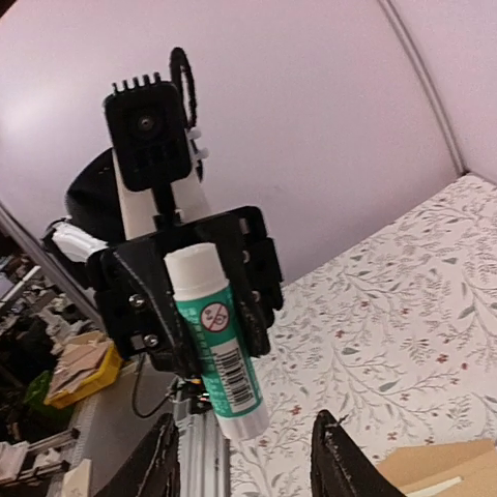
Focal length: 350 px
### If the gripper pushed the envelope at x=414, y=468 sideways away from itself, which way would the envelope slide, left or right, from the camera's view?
right

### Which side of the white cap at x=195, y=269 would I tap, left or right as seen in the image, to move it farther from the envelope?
right

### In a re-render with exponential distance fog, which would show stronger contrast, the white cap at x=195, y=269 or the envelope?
the white cap

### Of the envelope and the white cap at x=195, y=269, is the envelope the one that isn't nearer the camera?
yes

